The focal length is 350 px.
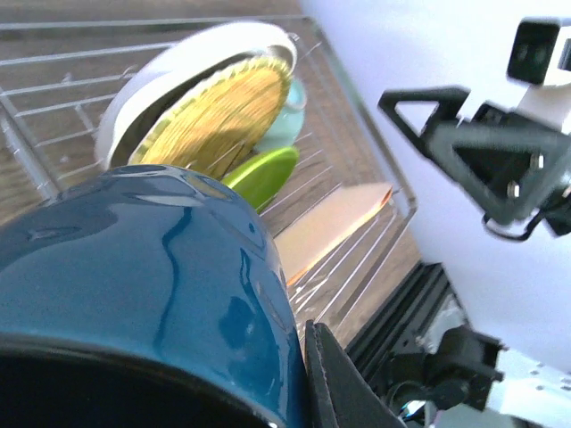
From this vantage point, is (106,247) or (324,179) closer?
(106,247)

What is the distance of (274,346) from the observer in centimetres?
7.0

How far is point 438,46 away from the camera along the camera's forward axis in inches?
24.50

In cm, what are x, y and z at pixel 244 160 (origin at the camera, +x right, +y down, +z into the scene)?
(-5.0, -6.4, 39.2)

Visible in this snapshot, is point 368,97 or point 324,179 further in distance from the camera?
point 368,97

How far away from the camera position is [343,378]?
0.205 ft

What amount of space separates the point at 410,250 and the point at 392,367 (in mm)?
261

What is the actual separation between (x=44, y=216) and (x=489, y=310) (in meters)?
0.82

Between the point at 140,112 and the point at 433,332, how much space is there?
61.8 centimetres

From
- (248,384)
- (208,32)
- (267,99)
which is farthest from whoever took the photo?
(267,99)

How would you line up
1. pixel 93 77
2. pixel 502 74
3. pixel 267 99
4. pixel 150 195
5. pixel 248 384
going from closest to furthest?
pixel 248 384, pixel 150 195, pixel 267 99, pixel 93 77, pixel 502 74

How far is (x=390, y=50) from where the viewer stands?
26.54 inches

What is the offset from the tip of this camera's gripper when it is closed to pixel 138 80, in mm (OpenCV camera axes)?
(-90, -116, 112)

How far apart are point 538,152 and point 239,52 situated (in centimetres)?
19.4

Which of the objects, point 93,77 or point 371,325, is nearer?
point 93,77

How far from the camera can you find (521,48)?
0.25 metres

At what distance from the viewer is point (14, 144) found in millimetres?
290

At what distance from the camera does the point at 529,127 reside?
0.23 meters

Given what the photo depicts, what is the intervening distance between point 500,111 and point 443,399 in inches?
13.42

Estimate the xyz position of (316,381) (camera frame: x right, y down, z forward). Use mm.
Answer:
(5, 30, 64)

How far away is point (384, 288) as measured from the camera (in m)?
0.59

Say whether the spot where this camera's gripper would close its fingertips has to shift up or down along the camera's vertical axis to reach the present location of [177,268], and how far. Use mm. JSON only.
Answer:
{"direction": "up", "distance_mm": 24}

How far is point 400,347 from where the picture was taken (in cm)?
55.4

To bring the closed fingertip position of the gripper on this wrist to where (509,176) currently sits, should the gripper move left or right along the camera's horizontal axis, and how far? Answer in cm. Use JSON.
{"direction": "right", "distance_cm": 14.0}

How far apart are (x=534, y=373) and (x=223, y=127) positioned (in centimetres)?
43.8

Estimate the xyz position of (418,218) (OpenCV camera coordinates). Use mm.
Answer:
(278, 2, 747)

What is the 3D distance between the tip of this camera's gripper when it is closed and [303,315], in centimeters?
36.2
